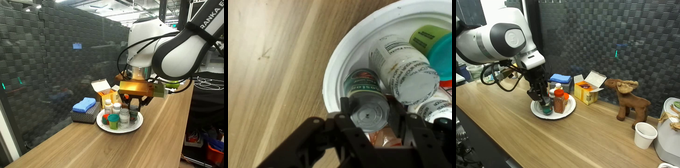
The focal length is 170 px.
need distance the white bottle at (406,70) to the white plate at (332,82)
Report lengths in cm. Return JSON.
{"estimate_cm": 9.6}
What's the depth of the white plate at (332,82) in this frame? Report lengths in cm. Return JSON.
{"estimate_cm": 21.7}
So how far away from us is the small bottle at (370,114) in this picture? Report lengths in cm. Return JSON.
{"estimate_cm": 16.0}
How far off is the point at (435,12) from whoever took this picture? Report lengths in cm. Return JSON.
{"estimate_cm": 17.9}
Need depth of the white bottle at (406,70) from the camera. Report lengths in cm. Return JSON.
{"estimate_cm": 14.9}
